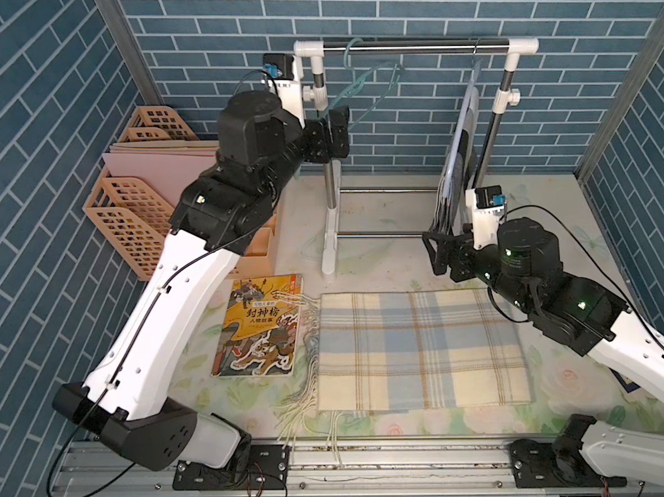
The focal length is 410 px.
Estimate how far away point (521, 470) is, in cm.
74.8
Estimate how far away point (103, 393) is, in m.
0.39
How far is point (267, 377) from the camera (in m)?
0.85
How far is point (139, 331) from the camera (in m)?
0.40
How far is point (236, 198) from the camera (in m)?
0.43
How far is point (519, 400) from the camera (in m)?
0.83
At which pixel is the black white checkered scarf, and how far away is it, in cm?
(460, 148), 76.8 cm
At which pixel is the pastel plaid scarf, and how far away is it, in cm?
(365, 350), 88.2 cm
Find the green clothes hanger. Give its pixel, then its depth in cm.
(339, 102), 78.3 cm
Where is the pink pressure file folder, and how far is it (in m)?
(174, 171), 0.878 m
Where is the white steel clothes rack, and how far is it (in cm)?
(332, 232), 105.5 cm
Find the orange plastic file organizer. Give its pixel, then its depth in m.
(124, 224), 0.835 m
